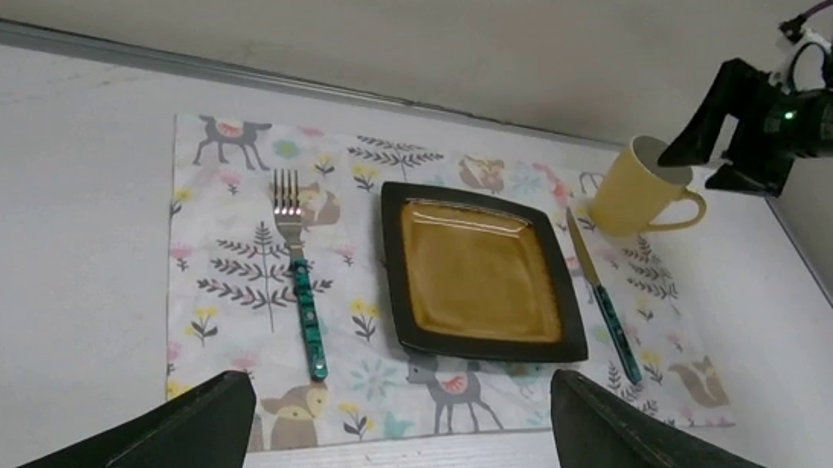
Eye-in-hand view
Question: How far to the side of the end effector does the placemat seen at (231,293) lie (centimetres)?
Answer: Probably 15.1 cm left.

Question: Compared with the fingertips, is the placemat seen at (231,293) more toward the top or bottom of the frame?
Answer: The placemat seen at (231,293) is nearer the top of the frame than the fingertips.

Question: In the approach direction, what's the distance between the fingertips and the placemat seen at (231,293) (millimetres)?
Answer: Roughly 247 mm ahead of the tips.

